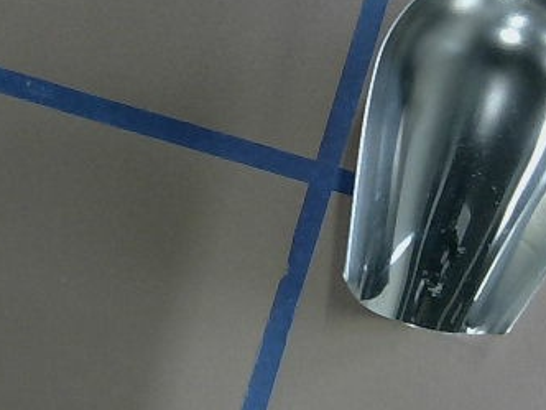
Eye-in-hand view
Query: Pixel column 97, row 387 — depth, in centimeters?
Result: 31.8 cm
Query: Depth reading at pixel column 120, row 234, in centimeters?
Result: 31.6 cm
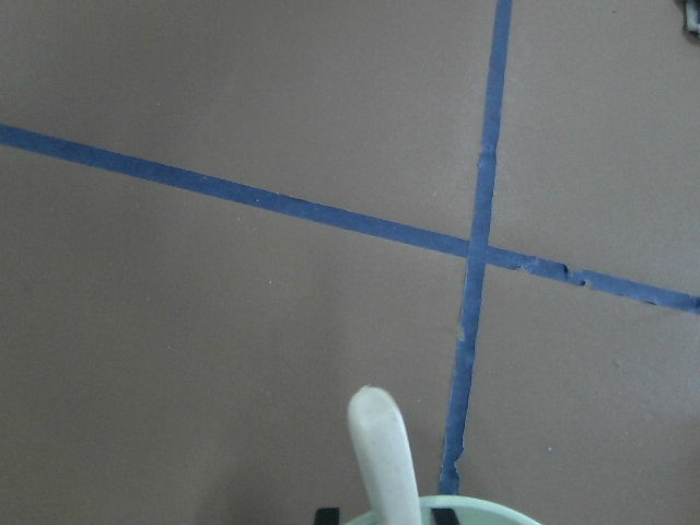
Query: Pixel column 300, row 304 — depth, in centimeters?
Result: 23.7 cm
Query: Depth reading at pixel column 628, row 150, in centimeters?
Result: 29.3 cm
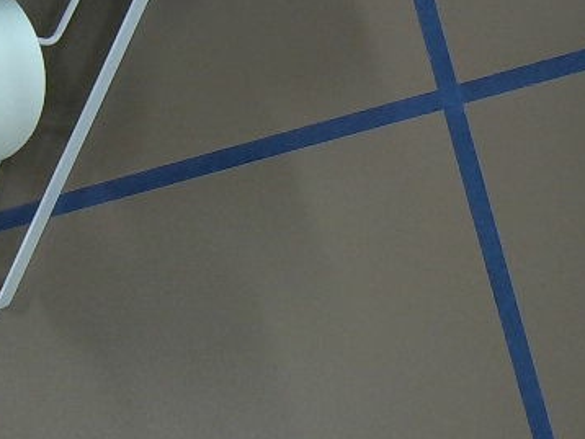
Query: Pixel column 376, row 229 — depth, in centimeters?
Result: 37.6 cm
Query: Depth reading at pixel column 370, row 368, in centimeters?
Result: 38.5 cm
